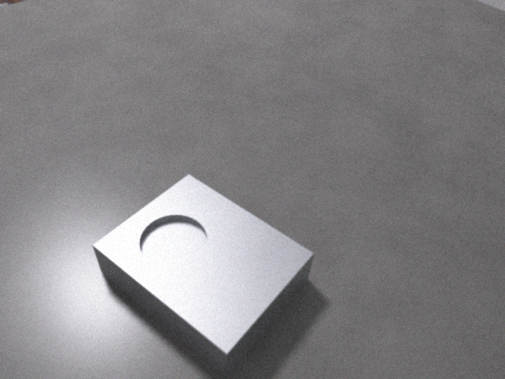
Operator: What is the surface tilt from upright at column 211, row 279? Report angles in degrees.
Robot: 90 degrees
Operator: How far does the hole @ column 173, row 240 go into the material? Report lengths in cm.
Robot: 0.5 cm
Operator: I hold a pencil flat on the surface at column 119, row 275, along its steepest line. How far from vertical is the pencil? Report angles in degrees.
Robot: 0 degrees
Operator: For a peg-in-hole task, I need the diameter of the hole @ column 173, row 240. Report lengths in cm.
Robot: 4.2 cm
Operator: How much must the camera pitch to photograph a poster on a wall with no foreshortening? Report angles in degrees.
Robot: 46 degrees
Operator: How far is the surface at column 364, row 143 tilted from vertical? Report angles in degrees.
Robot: 90 degrees
